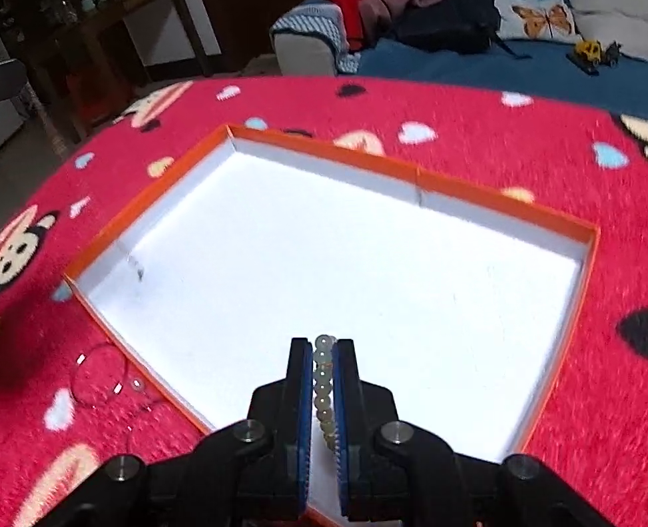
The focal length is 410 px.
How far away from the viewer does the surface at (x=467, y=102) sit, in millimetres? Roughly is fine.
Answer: 339 mm.
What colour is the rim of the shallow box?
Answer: The rim of the box is orange.
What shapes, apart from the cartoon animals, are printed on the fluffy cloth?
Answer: Hearts and spots
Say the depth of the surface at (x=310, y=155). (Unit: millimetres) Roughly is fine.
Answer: 298 mm.
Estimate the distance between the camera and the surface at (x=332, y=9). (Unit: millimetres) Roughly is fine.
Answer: 1128 mm.
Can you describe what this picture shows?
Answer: A black gripper holds a string of beads over a shallow white box lying on a fluffy patterned cloth, with a couch or bed and other belongings in the background.
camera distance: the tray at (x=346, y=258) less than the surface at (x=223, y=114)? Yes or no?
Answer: Yes.
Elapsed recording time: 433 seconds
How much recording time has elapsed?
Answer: 433 seconds
